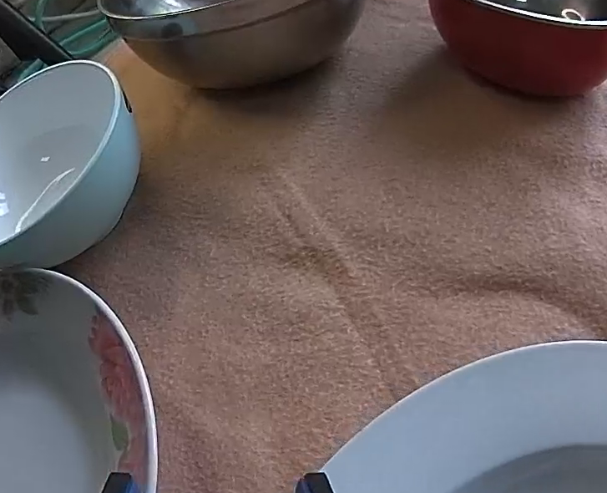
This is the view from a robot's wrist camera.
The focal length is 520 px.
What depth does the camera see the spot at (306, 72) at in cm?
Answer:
Roughly 27.3 cm.
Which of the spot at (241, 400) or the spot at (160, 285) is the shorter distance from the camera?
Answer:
The spot at (241, 400).
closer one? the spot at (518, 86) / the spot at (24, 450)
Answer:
The spot at (24, 450).
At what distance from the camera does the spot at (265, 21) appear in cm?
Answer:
Roughly 21.0 cm.
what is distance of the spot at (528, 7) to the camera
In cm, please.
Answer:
Roughly 24.8 cm.
